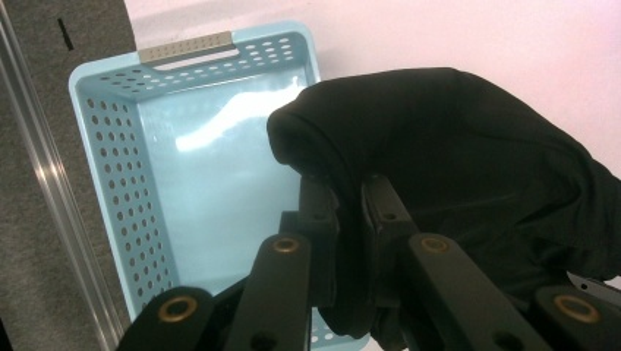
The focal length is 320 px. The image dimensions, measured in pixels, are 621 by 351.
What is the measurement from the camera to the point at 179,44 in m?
0.26

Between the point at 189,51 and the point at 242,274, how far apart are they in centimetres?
24.0

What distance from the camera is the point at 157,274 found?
32.6 cm

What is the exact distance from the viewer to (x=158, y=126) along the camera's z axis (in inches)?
13.70

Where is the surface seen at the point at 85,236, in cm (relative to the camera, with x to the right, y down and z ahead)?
(-73.9, 19.9, 103.5)

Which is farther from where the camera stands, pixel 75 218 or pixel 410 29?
pixel 75 218

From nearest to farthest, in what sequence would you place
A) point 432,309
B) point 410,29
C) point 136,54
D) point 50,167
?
point 432,309, point 136,54, point 410,29, point 50,167

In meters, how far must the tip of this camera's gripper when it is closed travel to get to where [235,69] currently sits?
0.25

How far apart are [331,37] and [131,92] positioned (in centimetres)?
21.5

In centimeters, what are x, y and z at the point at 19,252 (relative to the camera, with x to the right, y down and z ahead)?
(-96.0, 25.3, 104.1)

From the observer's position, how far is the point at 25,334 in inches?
42.10

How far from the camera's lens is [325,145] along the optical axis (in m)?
0.10

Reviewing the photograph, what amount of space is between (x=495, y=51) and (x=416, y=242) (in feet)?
1.17

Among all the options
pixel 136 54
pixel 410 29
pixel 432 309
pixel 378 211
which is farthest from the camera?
pixel 410 29

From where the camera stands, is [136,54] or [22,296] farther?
[22,296]

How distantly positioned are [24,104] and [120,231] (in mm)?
1043

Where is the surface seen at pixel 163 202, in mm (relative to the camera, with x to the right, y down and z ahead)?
(-166, 30, 356)

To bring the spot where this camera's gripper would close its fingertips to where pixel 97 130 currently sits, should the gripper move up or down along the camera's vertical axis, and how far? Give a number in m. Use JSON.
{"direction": "up", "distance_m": 0.047}

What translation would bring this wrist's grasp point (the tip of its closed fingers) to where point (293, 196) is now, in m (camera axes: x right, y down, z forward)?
(-0.029, 0.016, 0.242)

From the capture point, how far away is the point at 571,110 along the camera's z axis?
1.152ft

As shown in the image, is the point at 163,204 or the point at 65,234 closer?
the point at 163,204

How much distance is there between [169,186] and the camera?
1.163ft

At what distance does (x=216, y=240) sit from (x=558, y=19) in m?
0.45

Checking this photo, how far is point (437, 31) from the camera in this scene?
1.117ft

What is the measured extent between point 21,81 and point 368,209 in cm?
131.1

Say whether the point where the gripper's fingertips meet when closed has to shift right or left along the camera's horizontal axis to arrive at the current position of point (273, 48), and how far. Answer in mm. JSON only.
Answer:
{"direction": "left", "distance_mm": 44}

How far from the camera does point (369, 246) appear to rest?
0.08 m
